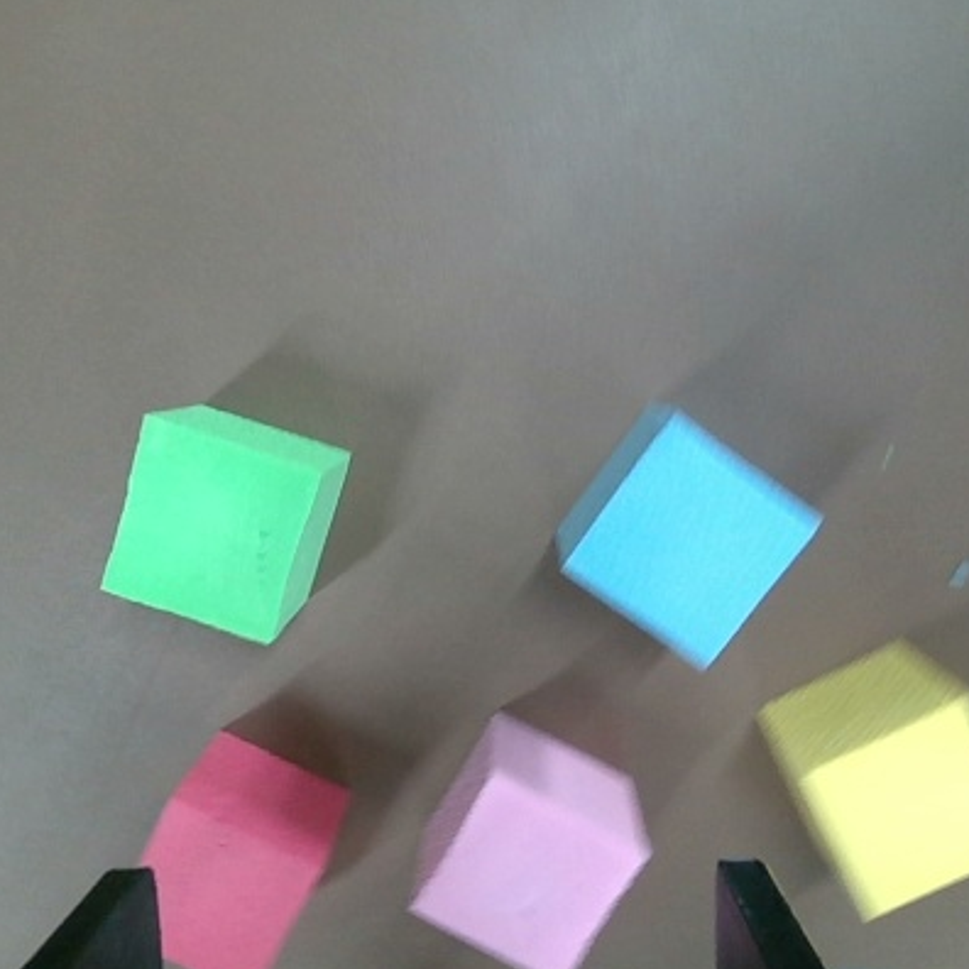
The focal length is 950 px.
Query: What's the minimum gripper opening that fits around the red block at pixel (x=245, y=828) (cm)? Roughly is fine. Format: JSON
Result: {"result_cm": 6}
